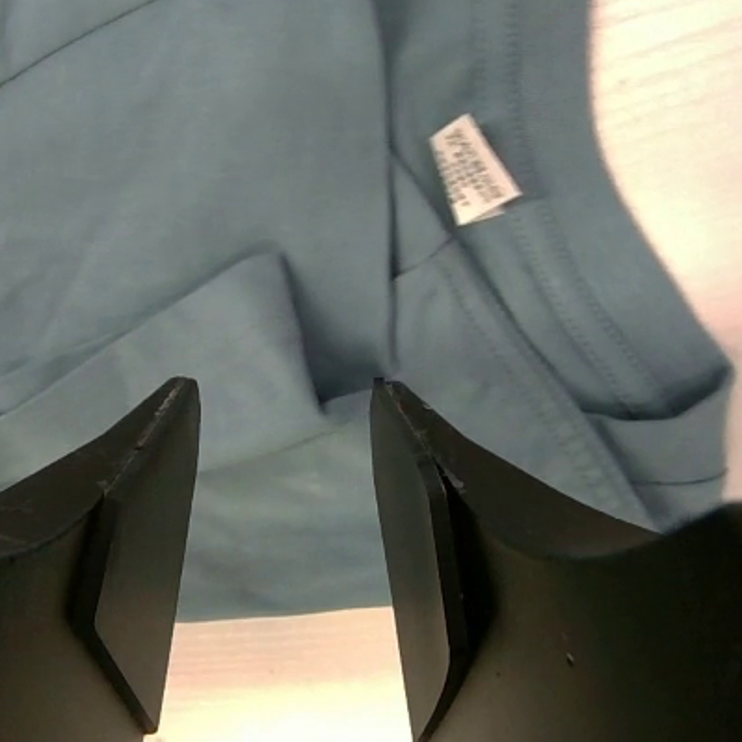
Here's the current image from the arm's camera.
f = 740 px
Answer: to be horizontally centred in the photo, the cloth seen at x=62, y=127 moves right.
Left/right direction to push the small white label to the cloth seen at x=62, y=127: left.
